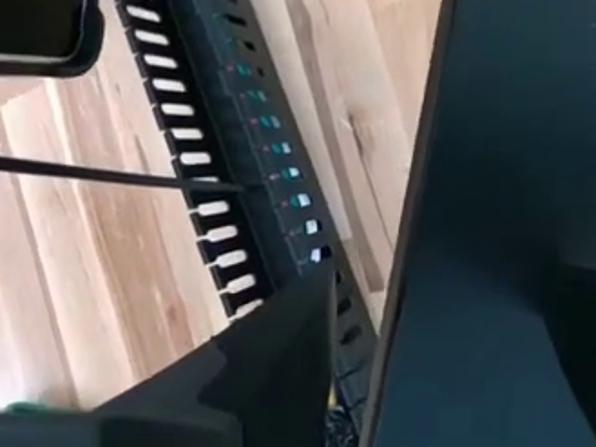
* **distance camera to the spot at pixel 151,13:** 0.33 m.
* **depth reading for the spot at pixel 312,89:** 0.31 m.
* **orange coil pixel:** Not in frame.
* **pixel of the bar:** 566,129
